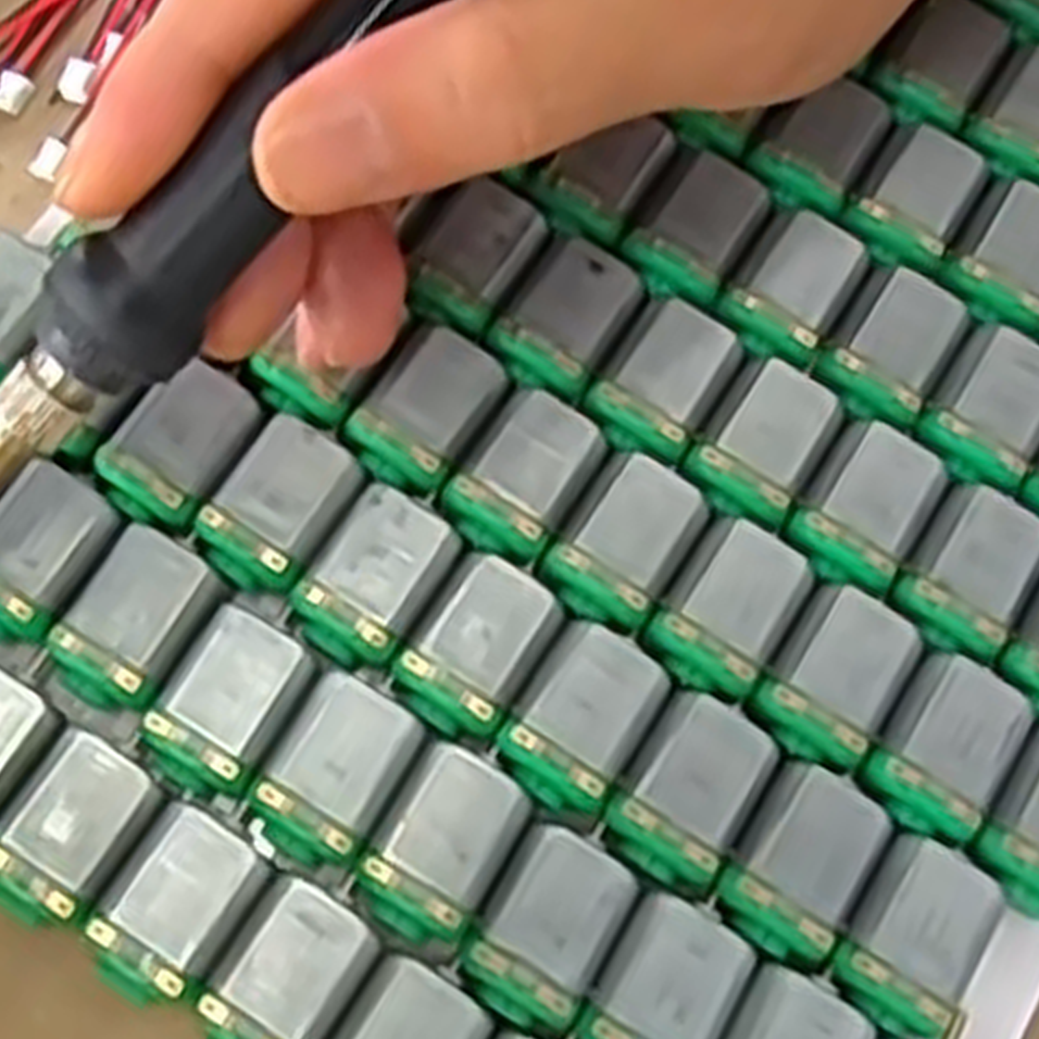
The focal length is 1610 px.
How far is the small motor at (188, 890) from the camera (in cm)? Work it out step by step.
Edges: (227, 828), (120, 989)
Actual span ≈ 2.9 cm
Apparent span = √((227 - 120)² + (989 - 828)²) = 193 px
Depth = focal length · actual span / apparent span = 1610 · 2.9 / 193 = 24.2 cm
